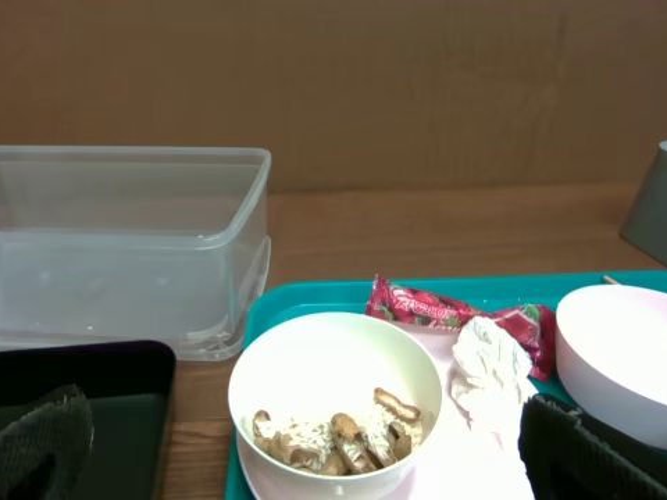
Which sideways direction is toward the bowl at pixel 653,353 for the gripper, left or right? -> right
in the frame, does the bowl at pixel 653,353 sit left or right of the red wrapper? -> right
